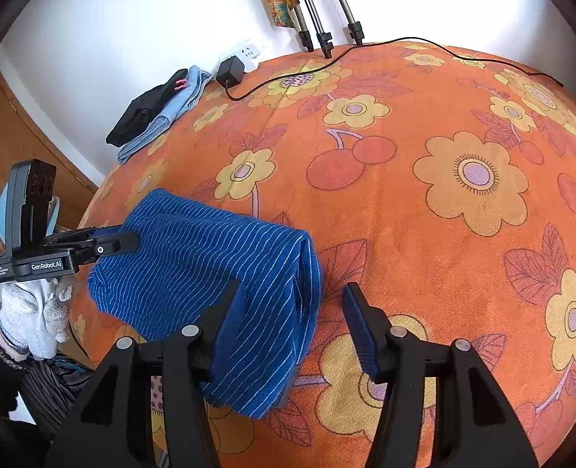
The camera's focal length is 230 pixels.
the surface at [485, 254] observed depth - 0.102 m
depth of the surface at [314, 55] - 0.351 m
the surface at [471, 232] distance from lens - 0.112 m
the surface at [345, 300] z distance from camera - 0.109 m
